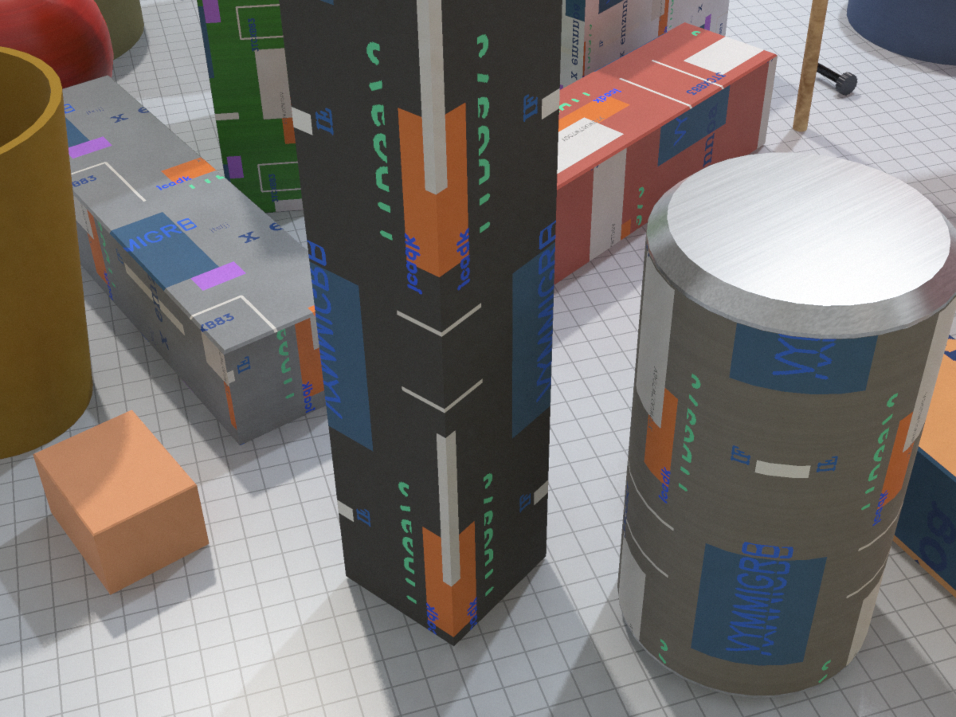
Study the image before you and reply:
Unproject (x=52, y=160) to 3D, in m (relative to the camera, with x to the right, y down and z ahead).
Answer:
(-0.116, -0.054, 0.353)

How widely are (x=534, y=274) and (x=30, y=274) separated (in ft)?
0.50

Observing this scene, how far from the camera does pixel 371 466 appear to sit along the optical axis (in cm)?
31.9

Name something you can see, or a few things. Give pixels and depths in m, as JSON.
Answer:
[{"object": "bolt", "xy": [841, 80], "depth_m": 0.565}, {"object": "can", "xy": [777, 413], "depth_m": 0.263}]

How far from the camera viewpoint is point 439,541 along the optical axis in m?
0.32

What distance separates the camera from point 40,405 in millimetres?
391

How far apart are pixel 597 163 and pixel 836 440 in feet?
0.67

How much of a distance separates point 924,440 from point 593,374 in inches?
4.52

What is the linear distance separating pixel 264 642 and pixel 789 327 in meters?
0.17

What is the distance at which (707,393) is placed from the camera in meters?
0.27

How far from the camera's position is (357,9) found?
239 millimetres

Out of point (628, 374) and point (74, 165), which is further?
point (74, 165)

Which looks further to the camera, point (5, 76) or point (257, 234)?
point (257, 234)

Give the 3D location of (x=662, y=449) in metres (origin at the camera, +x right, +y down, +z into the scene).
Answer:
(0.041, 0.020, 0.289)

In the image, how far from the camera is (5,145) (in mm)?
336

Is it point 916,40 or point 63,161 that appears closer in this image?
point 63,161

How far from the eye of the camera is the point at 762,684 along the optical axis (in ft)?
1.04

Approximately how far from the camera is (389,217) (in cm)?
26.4
